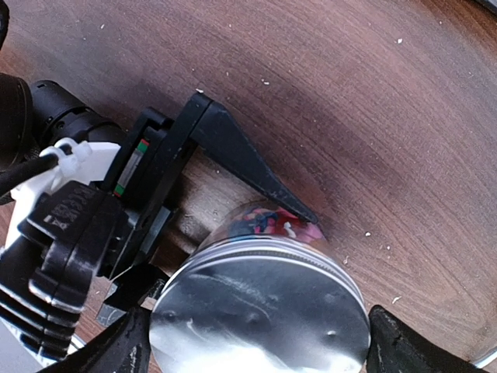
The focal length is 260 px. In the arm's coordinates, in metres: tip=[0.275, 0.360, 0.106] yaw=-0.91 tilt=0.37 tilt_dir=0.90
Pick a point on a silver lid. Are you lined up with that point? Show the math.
Silver lid: at (259, 305)
Going straight down, the gripper lands at: (256, 325)
Gap right in the image ~ 0.002 m
Gap up in the image ~ 0.016 m
Image right, in the arm's axes = (cos(yaw), sin(yaw)) = (cos(-0.91), sin(-0.91)) = (0.614, -0.790)
Image up, in the arm's axes = (-sin(yaw), cos(yaw)) = (0.790, 0.614)
Move = gap right * image right + gap up * image up = 0.002 * (0.614, -0.790) + 0.016 * (0.790, 0.614) = (0.014, 0.008) m
Target = tip + move = (0.275, 0.360) + (0.014, 0.008) = (0.289, 0.368) m
Distance to move = sqrt(0.014**2 + 0.008**2) = 0.016 m
Lined up (within 0.02 m)? 0.016 < 0.02, so yes
